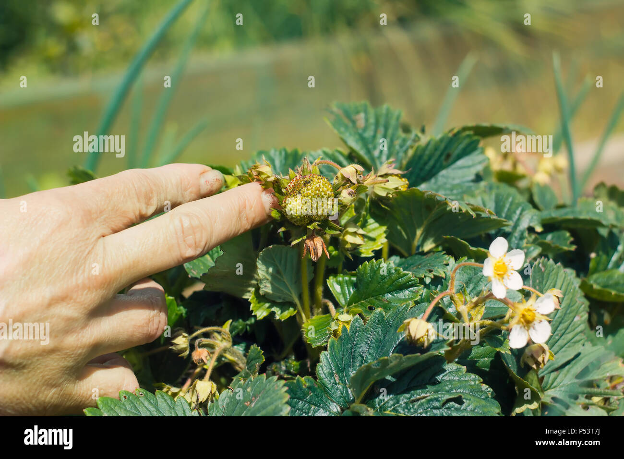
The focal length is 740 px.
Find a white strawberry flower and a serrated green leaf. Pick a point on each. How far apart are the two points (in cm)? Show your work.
White strawberry flower: at (503, 267), depth ≈ 30.2 cm
Serrated green leaf: at (430, 221), depth ≈ 35.8 cm
Difference across the image ≈ 2.8 cm
Depth difference = 35.8 - 30.2 = 5.6 cm
Distance = √(difference across the image² + depth difference²) = √(2.8² + 5.6²) = 6.3 cm
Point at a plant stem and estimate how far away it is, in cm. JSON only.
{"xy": [305, 287], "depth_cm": 32.9}
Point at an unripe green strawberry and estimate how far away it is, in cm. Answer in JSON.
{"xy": [308, 199], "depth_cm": 30.3}
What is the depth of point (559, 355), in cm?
33.8
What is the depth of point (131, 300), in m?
0.321
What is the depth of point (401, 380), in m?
0.309
